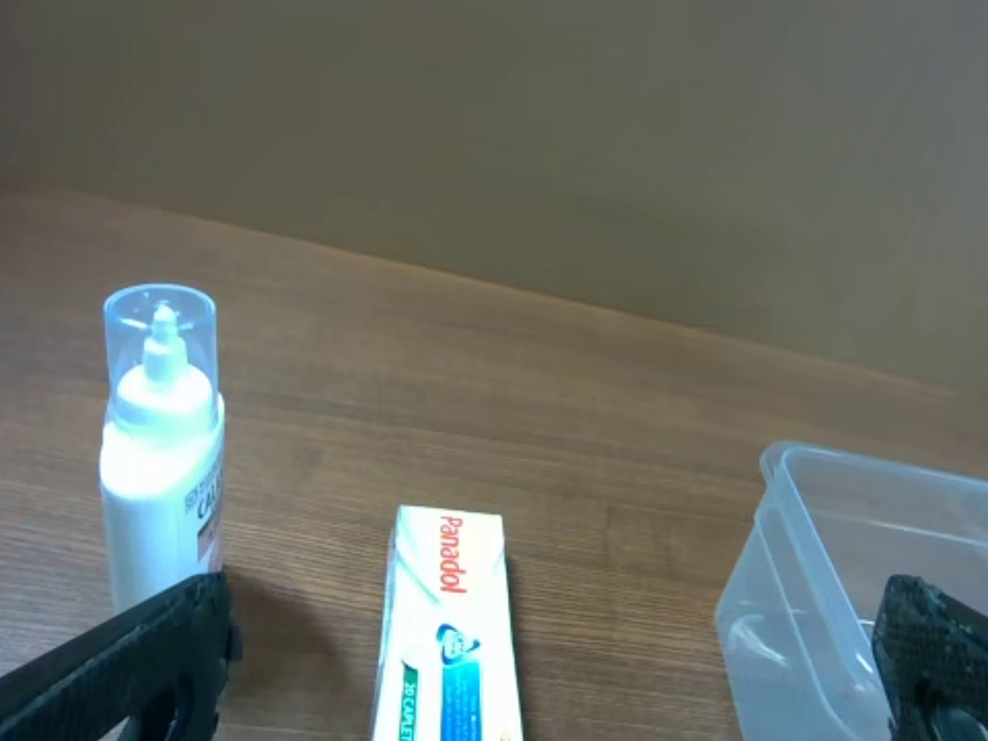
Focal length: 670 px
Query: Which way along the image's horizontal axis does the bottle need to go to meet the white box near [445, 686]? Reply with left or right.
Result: Right
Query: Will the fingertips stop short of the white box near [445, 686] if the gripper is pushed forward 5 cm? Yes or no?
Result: Yes
